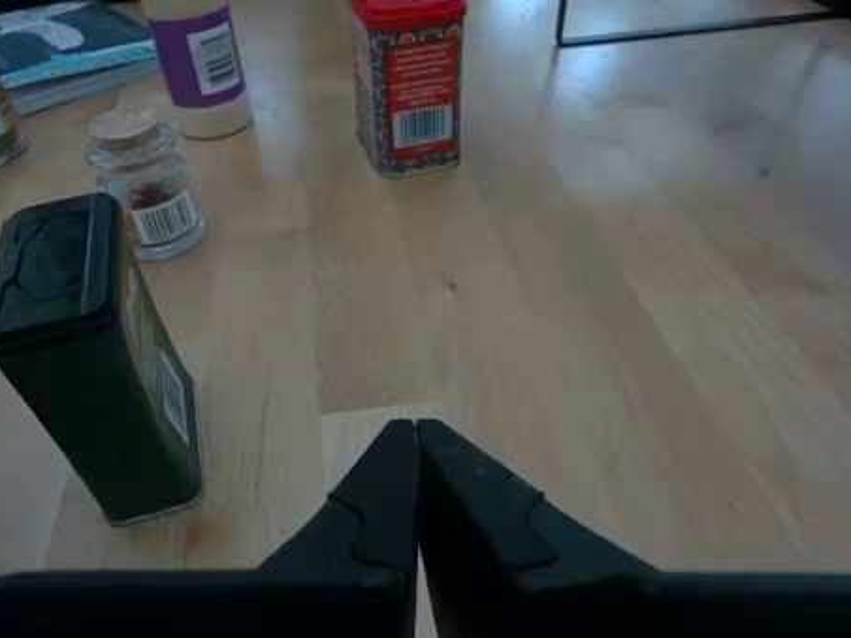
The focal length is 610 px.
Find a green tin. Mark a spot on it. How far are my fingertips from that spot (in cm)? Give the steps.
Where the fingertips would meet: at (417, 444), depth ≈ 10.9 cm
Green tin: at (100, 358), depth ≈ 14.6 cm
Ahead = object depth − fingertip depth = 14.6 − 10.9 = 3.7 cm
Right of the fingertips ≈ -7.2 cm
Down from the fingertips ≈ -1.4 cm
Straight-line distance = √(ahead² + right² + down²) = √(3.7² + (-7.2)² + (-1.4)²) = 8.2 cm
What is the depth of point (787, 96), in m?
0.35
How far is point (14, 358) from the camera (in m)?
0.14
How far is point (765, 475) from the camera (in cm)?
18.6
